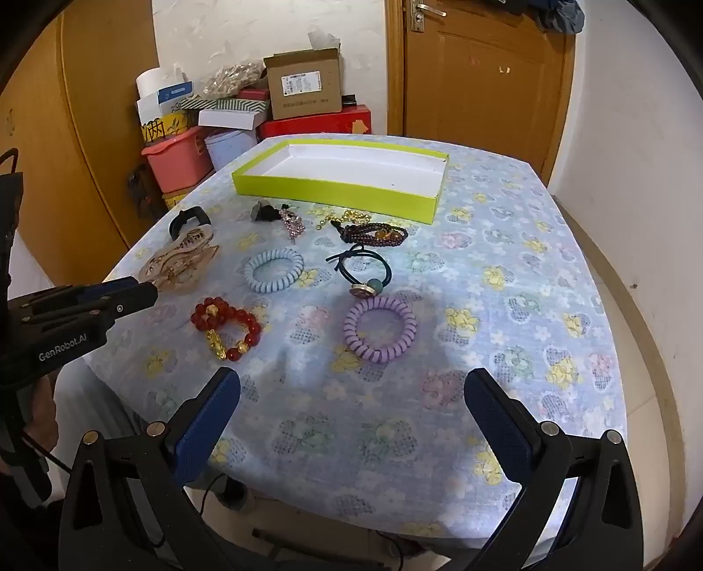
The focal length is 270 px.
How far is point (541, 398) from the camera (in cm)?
14.4
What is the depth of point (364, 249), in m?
0.247
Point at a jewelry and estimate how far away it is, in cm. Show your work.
Position in the image: (386, 353)
Endpoints: (346, 317), (413, 340)
Apparent size = √((413 − 346)² + (340 − 317)²) = 71 px
Real size ≈ 5.0 cm
Depth = focal length × real size / apparent size = 270 × 5.0 / 71 = 19.0 cm
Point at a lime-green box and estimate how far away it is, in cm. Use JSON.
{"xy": [389, 179], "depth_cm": 34.4}
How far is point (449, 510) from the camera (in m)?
0.106
